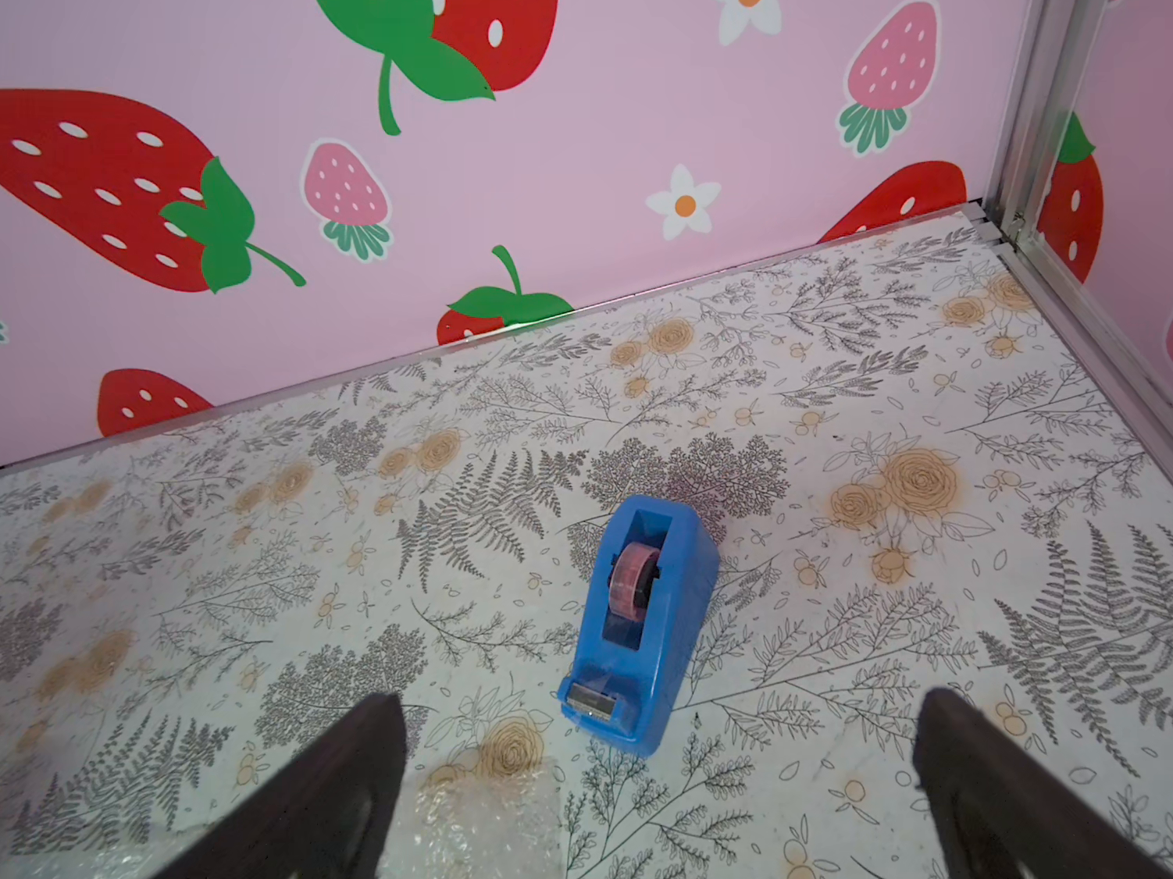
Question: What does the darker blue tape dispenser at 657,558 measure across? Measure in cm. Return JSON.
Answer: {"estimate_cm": 6.2}

